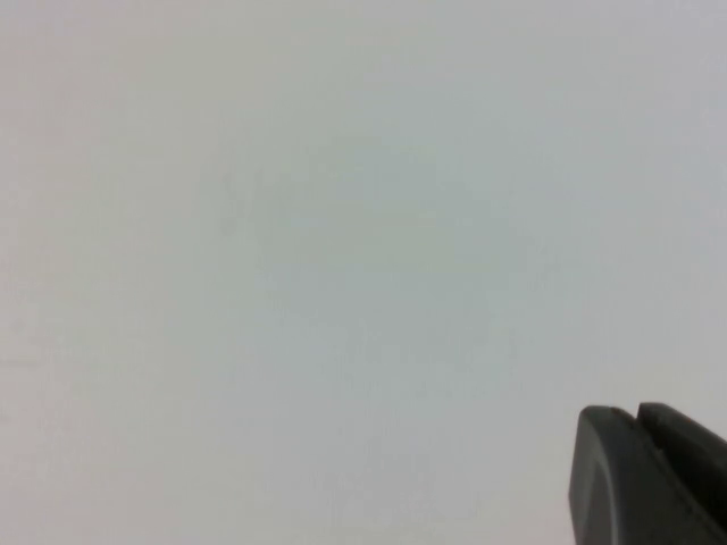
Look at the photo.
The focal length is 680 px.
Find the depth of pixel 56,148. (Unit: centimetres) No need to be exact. 49
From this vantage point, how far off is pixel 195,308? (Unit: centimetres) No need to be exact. 49
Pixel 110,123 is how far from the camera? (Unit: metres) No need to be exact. 0.49
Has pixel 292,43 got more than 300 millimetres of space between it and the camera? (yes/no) Yes
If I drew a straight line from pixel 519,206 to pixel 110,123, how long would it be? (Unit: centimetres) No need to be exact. 29
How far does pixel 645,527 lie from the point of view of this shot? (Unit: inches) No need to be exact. 3
